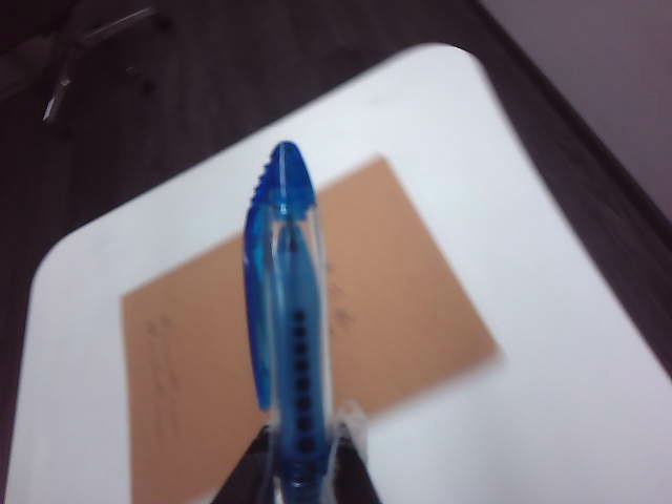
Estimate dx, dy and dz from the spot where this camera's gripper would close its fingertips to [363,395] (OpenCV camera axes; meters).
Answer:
(0.022, 0.053, 0.202)

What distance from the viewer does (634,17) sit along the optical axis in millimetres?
731

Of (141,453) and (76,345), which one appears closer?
(141,453)

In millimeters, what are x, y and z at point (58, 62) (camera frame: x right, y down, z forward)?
(-1429, -947, 2412)

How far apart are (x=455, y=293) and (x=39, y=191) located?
2.107 metres

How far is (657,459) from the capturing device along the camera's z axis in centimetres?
23.3

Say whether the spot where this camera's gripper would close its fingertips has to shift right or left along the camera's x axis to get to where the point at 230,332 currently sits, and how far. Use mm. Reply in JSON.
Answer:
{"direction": "left", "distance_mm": 73}

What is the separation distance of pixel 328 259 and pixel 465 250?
3.92 inches

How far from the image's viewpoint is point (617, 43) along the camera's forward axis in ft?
2.661

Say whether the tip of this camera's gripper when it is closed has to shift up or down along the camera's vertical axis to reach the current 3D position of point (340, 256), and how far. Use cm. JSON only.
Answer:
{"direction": "up", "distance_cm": 3.3}

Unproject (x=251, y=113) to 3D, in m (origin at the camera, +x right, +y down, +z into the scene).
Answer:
(-0.318, -0.479, 1.678)

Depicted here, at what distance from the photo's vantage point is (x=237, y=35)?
6.463 ft

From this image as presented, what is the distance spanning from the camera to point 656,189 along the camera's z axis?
901 millimetres

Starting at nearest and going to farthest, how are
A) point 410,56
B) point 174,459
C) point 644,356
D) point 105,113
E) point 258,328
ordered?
point 258,328 → point 644,356 → point 174,459 → point 410,56 → point 105,113

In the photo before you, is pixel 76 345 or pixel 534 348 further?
pixel 76 345

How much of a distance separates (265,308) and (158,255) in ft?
1.210

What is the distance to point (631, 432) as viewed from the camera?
0.242 metres

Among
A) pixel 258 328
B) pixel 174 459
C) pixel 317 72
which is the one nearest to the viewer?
pixel 258 328

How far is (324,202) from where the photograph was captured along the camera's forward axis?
15.12 inches

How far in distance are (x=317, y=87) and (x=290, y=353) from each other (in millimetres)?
1626

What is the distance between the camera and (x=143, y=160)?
1.784 metres

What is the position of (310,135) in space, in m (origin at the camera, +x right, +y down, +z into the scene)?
(-0.029, -0.104, 0.432)

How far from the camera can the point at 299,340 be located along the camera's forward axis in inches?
3.38

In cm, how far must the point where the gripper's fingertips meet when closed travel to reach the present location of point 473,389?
20.7

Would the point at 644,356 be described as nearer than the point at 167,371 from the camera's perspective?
Yes

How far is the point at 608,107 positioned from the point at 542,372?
2.850ft

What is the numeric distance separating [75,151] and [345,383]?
2079mm
